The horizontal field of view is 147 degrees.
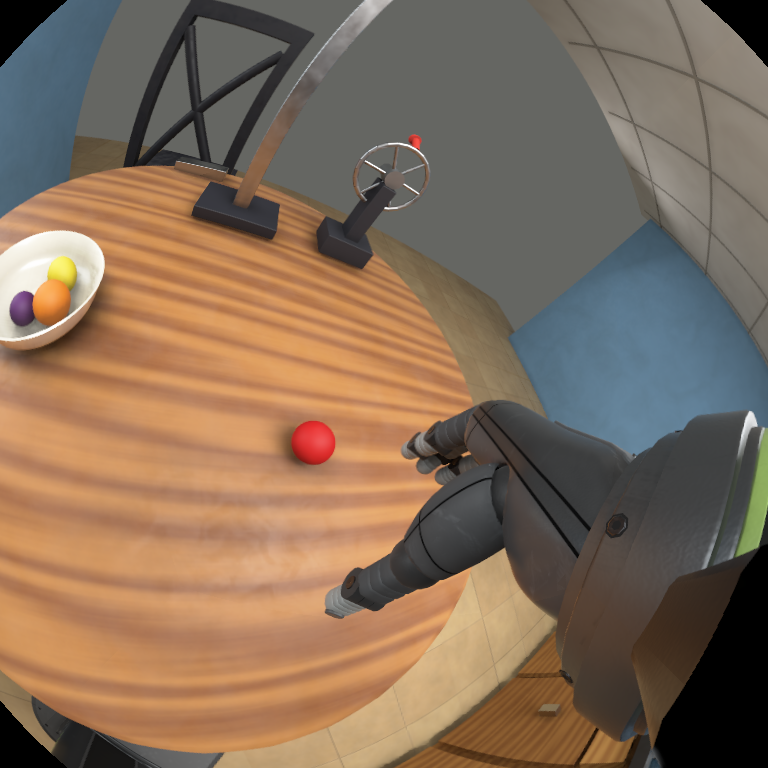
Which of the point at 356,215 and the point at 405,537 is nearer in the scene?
the point at 405,537

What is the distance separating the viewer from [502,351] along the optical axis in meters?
3.39

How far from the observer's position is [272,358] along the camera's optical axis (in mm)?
395

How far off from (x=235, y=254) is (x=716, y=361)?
3.79 m

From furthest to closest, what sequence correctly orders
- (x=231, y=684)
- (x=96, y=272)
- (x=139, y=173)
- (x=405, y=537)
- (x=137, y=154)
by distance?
(x=137, y=154) → (x=139, y=173) → (x=96, y=272) → (x=231, y=684) → (x=405, y=537)

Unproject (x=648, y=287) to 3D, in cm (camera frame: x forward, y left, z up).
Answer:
(232.6, -298.4, 108.9)

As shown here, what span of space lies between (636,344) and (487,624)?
3.07 m

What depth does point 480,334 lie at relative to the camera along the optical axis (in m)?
3.20

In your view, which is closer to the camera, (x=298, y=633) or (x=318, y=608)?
(x=298, y=633)

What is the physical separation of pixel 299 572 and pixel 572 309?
3911 mm

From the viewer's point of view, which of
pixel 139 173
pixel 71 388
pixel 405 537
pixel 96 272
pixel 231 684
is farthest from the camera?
pixel 139 173

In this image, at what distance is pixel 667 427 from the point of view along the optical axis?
81.16 inches

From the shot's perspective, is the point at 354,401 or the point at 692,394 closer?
the point at 354,401

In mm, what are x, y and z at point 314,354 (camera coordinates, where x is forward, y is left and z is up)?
(449, 106, 45)

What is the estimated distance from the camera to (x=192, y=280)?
37.0cm

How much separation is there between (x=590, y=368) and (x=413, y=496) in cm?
341.1

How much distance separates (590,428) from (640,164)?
2890 millimetres

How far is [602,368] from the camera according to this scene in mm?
2761

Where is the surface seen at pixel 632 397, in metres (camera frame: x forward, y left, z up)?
(2.434, -2.657, -0.144)

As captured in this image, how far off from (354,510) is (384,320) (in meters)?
0.40

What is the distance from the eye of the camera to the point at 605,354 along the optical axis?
2.75 meters

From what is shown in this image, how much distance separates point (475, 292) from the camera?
13.454ft

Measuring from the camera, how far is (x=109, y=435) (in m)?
0.21
